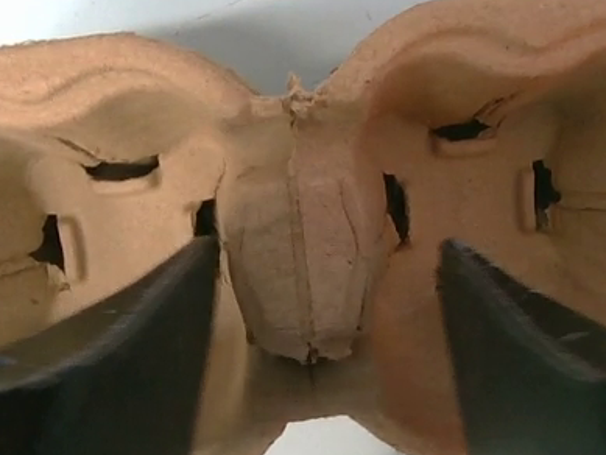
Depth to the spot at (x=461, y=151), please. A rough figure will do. Approximately 17 cm
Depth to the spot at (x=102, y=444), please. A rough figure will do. Approximately 8 cm
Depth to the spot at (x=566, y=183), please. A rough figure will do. Approximately 17 cm
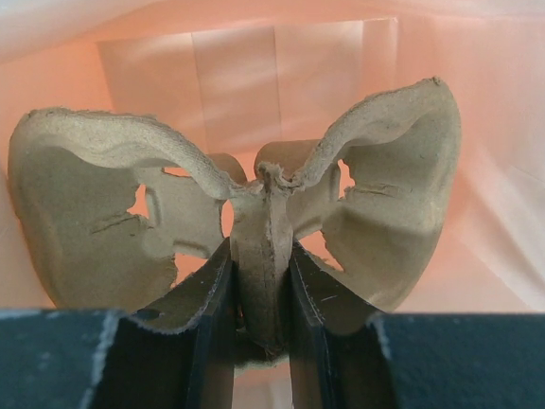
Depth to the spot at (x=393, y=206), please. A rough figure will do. Approximately 16 cm
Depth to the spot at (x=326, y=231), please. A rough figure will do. Approximately 18 cm
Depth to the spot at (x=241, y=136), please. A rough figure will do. Approximately 31 cm
